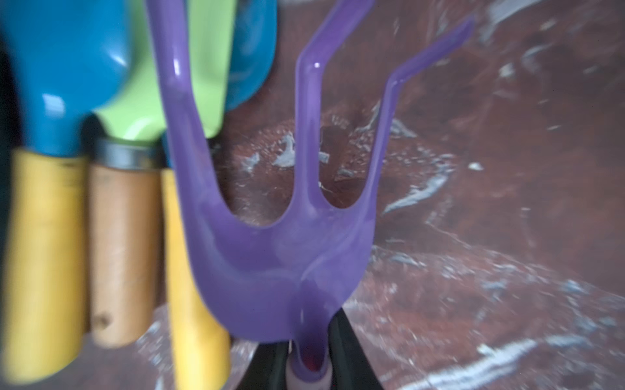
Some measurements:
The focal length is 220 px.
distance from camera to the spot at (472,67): 97 millimetres
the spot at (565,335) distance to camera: 125 millimetres
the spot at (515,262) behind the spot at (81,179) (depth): 26 millimetres
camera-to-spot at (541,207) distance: 110 millimetres
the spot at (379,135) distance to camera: 103 millimetres
